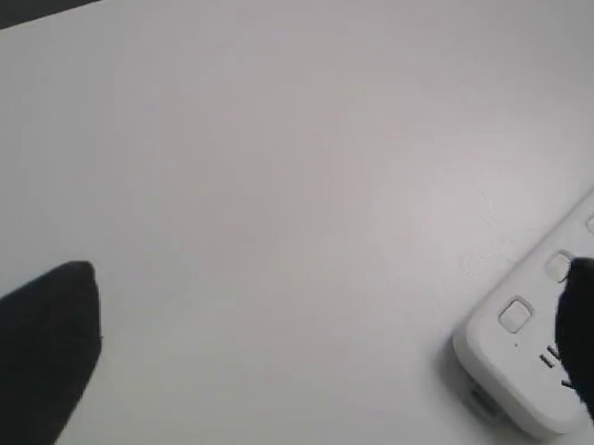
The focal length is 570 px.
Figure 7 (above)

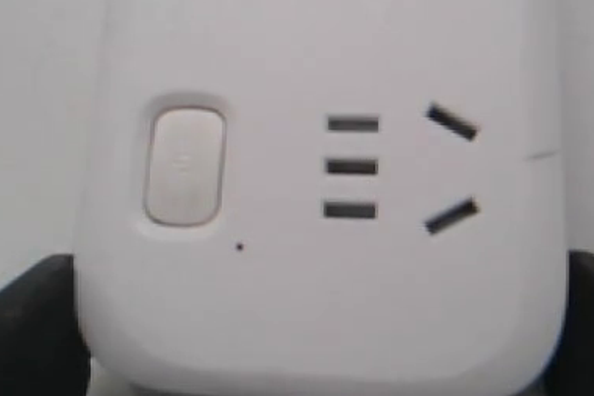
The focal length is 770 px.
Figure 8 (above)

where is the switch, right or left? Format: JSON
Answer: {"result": "left"}
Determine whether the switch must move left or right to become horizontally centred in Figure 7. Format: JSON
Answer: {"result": "left"}
